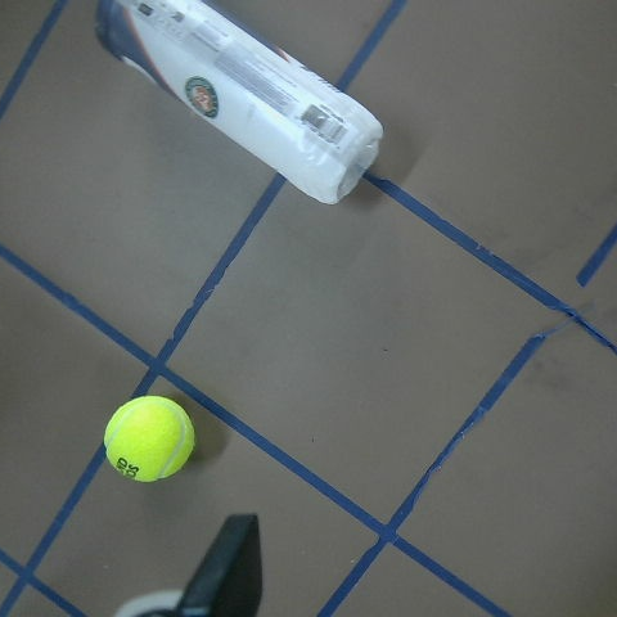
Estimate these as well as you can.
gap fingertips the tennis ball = 0.36 m.
